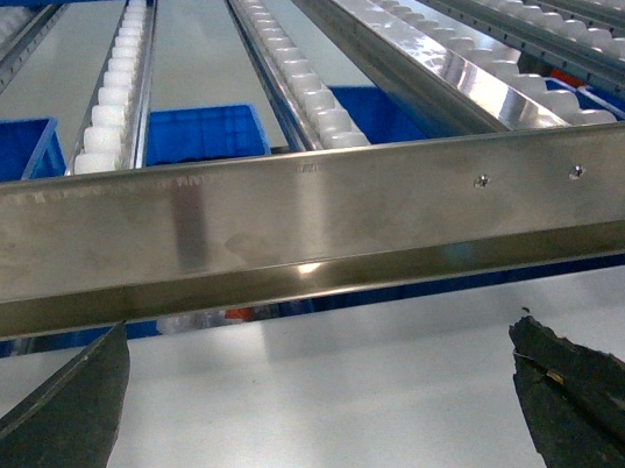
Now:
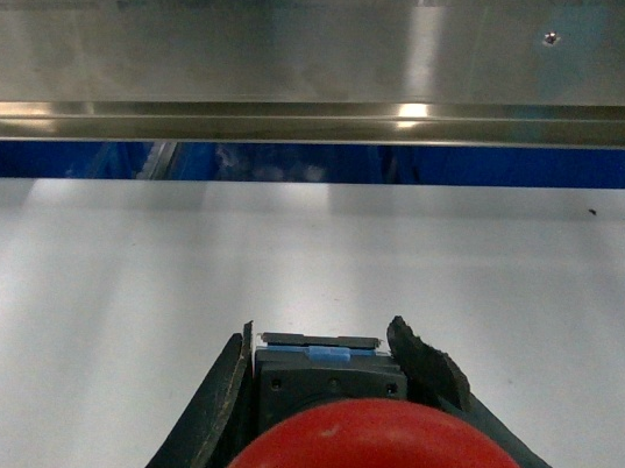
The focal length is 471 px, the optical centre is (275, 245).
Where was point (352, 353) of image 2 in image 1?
out of view
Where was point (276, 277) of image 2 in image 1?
[222, 461]
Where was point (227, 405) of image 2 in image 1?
on the gripper
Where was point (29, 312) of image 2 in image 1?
out of view
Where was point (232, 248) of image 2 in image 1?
[163, 430]
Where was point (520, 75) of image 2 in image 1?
[455, 215]
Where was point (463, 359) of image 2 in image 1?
out of view
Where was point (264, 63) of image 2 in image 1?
[178, 240]
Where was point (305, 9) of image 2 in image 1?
[220, 182]
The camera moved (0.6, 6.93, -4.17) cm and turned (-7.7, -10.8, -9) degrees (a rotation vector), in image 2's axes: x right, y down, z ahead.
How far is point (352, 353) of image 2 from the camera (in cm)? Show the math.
Match in image 1: out of view, so can't triangulate
Depth ≈ 9.1 cm
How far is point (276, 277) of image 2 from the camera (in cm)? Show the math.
Match in image 1: (222, 461)
Lens distortion: small
With the camera's turn undone = (222, 461) rotated by (7.7, 10.8, 9) degrees = (285, 384)
Parallax in y = 384 − 277 = 107 px
Pixels from centre = 384 − 245 = 139 px
Depth = (focal length × move down − pixels from centre × move ahead) ÷ parallax = (471 × 6.93 − 139 × (-4.17)) ÷ 107 = (3264.03 − (-579.63)) ÷ 107 = 3843.66 ÷ 107 = 35.9 cm
